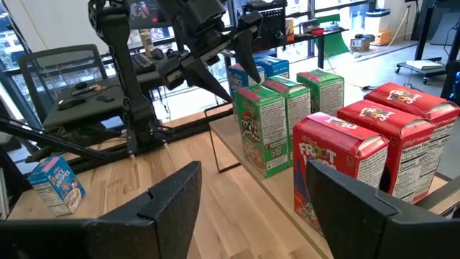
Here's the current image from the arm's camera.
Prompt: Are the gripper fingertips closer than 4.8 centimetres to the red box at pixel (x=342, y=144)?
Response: No

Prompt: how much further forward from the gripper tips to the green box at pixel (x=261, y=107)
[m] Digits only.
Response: 0.195

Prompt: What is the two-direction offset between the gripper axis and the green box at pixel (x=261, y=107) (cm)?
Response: right 2.3, down 2.2

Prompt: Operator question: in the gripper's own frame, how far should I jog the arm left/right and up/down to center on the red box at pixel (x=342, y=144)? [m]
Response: right 0.079, down 0.023

